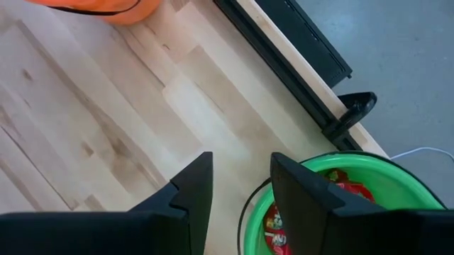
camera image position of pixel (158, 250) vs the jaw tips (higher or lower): Lower
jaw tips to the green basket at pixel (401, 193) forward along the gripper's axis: 7.0 centimeters
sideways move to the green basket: Right 14.2 centimeters
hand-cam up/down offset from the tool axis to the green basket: Down 7.0 centimeters
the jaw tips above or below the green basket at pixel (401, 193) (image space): Above
